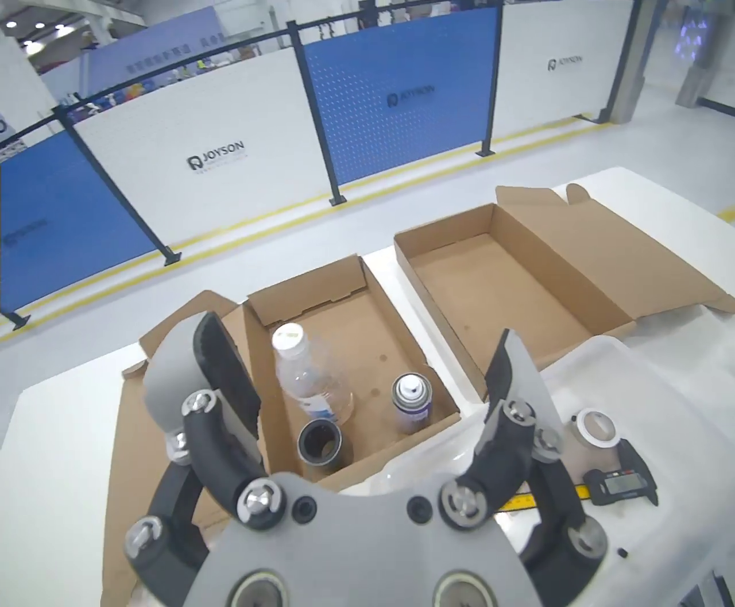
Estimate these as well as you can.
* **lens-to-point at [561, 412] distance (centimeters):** 33.8
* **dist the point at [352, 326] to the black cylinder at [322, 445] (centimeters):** 20.7
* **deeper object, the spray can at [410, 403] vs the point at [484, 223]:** point at [484, 223]
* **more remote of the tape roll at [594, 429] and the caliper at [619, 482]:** tape roll
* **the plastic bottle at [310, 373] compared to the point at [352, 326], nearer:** plastic bottle at [310, 373]
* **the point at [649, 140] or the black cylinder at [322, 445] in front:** black cylinder at [322, 445]
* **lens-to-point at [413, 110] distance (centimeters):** 207.4
